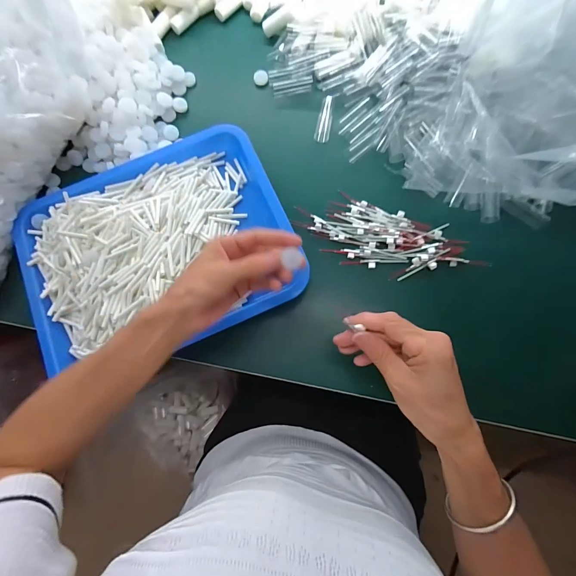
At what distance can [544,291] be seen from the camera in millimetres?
397

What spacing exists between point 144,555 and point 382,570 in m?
0.180

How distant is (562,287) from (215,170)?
1.553 feet

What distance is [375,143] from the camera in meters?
0.416

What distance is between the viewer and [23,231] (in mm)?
400

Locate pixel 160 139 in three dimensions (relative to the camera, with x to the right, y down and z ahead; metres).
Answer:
(-0.186, -0.216, 0.446)

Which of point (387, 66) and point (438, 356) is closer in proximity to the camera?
point (438, 356)

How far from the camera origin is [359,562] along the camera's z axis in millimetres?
238

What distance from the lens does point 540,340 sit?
0.403 meters

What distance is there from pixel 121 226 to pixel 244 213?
0.156 metres

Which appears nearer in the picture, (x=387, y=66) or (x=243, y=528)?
(x=243, y=528)

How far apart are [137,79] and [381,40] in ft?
1.135

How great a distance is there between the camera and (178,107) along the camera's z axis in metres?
0.457

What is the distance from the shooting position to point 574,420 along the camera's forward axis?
364 mm

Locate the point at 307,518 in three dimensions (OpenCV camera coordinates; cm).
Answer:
(1.6, 19.8, 26.3)

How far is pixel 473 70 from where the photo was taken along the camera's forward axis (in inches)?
15.20

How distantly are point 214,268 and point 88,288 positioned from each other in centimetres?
20.0

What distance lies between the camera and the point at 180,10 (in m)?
0.485

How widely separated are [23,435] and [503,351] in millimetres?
573

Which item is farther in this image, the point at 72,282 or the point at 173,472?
the point at 173,472

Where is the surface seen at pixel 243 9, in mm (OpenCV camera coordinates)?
(-71, -446, 491)

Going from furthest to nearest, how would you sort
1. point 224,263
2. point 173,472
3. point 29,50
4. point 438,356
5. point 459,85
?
point 173,472 > point 29,50 > point 459,85 > point 224,263 > point 438,356

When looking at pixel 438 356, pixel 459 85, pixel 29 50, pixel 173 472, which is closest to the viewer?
pixel 438 356
